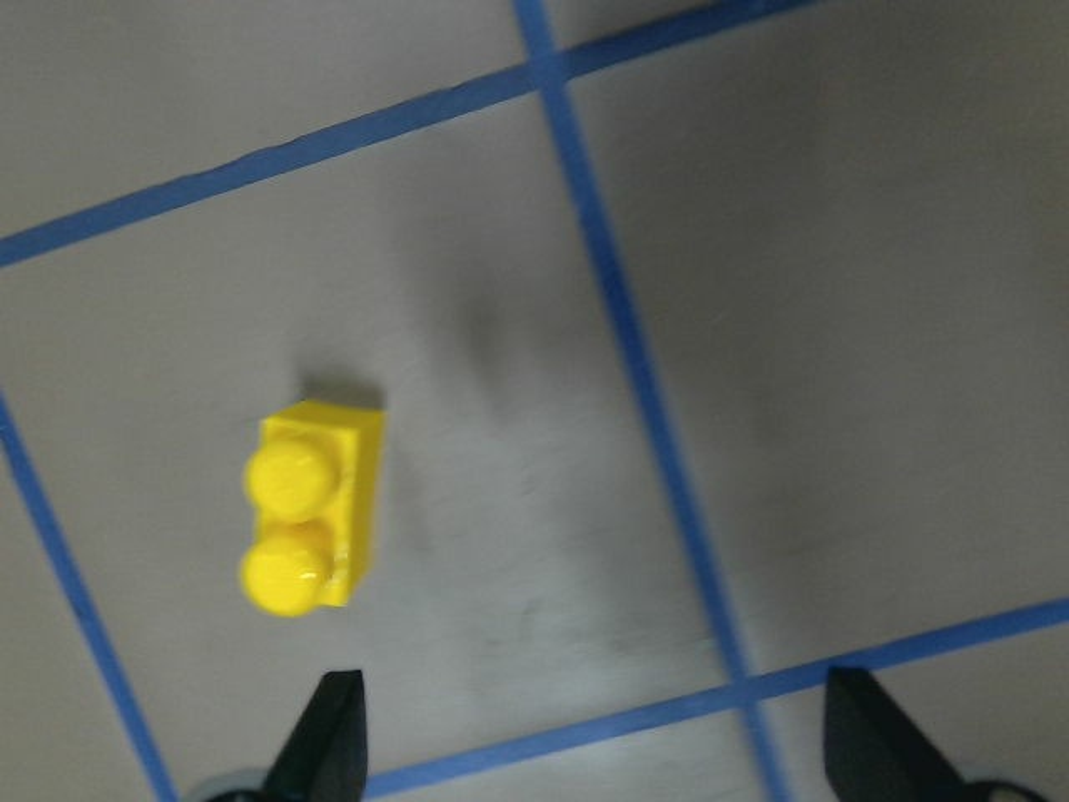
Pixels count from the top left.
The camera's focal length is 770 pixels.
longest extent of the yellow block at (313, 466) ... 0.073 m
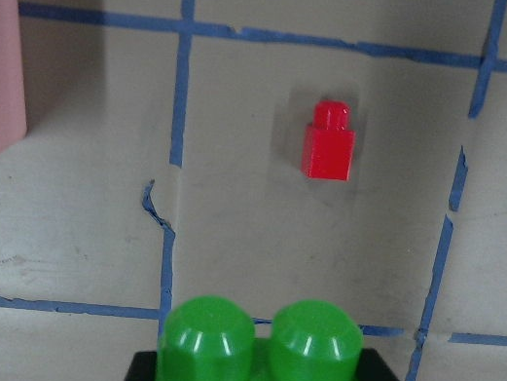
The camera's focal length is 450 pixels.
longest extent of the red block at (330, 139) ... 0.057 m
